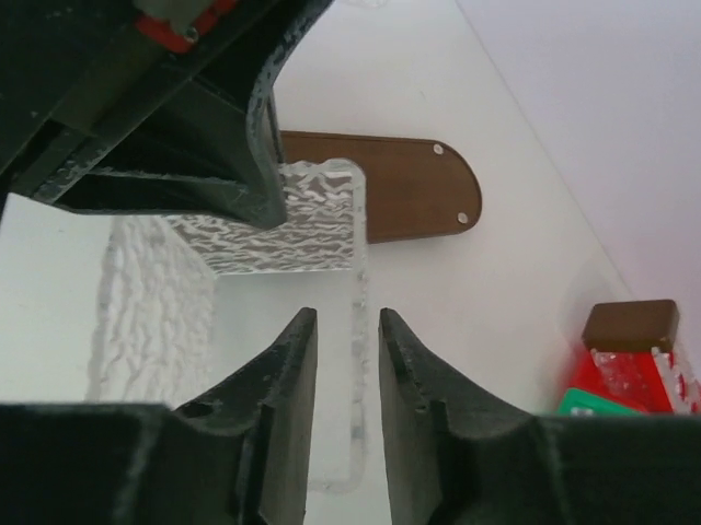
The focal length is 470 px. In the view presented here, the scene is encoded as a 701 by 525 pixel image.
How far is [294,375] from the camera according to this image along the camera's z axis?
91mm

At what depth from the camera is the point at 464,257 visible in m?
0.493

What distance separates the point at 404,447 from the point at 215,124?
8.2 cm

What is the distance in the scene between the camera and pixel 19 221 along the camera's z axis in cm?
28.8

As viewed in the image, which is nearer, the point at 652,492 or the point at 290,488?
the point at 652,492

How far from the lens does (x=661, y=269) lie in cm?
61.8

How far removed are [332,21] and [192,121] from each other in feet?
1.472

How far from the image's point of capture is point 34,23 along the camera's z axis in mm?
63

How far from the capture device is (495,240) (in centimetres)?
53.1

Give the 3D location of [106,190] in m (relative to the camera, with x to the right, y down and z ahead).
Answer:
(-0.069, -0.020, 0.133)

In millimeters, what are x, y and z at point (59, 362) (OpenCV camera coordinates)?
(-172, 59, 278)

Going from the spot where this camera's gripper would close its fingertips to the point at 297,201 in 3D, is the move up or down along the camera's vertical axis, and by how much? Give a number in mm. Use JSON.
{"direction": "up", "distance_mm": 39}

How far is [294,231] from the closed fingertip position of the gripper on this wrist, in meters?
0.061

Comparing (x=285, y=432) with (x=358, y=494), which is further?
(x=358, y=494)

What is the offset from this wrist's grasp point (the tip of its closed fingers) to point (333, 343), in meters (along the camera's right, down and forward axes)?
(-0.013, 0.048, 0.229)

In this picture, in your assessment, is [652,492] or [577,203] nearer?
[652,492]

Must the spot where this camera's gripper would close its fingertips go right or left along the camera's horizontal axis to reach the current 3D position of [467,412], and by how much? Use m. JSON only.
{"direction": "right", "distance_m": 0.018}

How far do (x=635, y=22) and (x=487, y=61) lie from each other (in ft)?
0.591

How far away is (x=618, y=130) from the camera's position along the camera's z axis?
0.581 meters

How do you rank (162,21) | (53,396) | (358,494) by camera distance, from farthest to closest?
(358,494) > (53,396) > (162,21)

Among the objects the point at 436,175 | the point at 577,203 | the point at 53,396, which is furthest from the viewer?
the point at 577,203

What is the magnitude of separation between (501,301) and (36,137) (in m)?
0.467

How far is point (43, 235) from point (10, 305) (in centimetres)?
4.7

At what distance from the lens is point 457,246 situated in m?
0.493

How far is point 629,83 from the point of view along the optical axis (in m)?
0.551

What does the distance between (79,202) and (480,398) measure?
0.374 ft

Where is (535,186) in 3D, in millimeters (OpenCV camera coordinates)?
(239, -99, 609)
